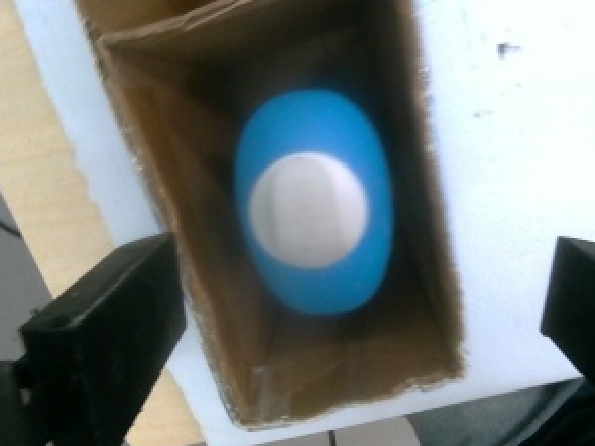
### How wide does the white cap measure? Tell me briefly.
About 3.4 cm across.

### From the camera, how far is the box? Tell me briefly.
It's roughly 19.2 cm from the lens.

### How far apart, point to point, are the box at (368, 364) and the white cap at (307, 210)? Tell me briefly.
Close to 9.7 cm.

